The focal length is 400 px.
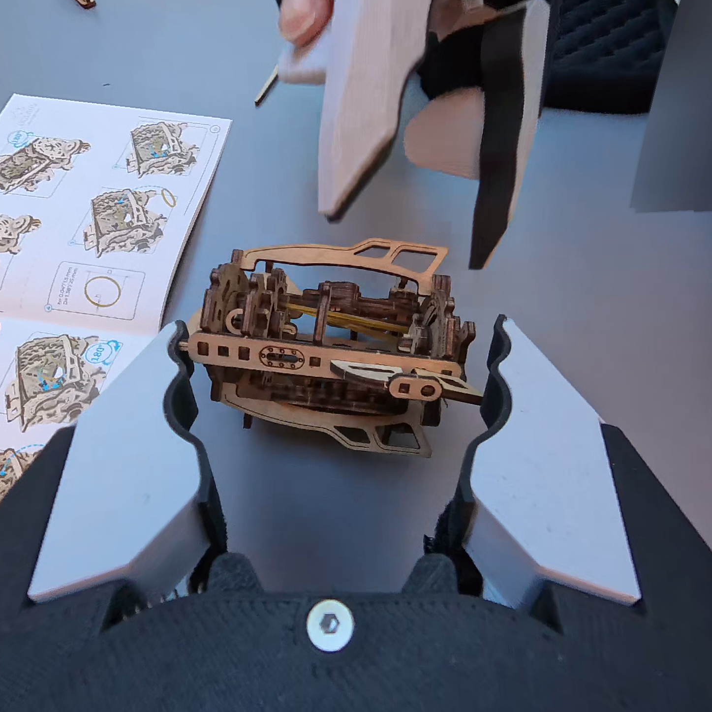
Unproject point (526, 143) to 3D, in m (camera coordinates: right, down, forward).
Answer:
(0.070, -0.088, 0.164)

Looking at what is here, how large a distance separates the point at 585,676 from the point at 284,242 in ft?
0.677

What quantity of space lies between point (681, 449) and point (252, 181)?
258 mm

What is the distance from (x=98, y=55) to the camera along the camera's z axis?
26.0cm

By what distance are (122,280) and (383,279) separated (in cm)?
13.4

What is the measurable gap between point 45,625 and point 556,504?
3.15 inches

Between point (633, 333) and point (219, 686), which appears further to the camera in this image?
point (633, 333)

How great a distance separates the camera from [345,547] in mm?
165

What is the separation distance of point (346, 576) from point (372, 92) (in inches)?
6.60

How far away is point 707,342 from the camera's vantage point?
0.206m

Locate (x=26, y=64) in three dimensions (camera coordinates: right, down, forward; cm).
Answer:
(-22.2, -19.6, 25.4)

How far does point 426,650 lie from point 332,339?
0.106m

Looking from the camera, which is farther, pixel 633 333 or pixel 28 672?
pixel 633 333

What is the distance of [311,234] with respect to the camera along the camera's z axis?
21.8cm

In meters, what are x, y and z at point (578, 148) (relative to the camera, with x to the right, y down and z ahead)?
(0.137, -0.130, 0.249)

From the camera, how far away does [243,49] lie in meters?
0.269

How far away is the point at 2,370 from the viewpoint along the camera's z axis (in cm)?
17.6

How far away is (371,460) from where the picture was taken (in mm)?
178

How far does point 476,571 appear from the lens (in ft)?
0.531

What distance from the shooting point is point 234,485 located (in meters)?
0.171
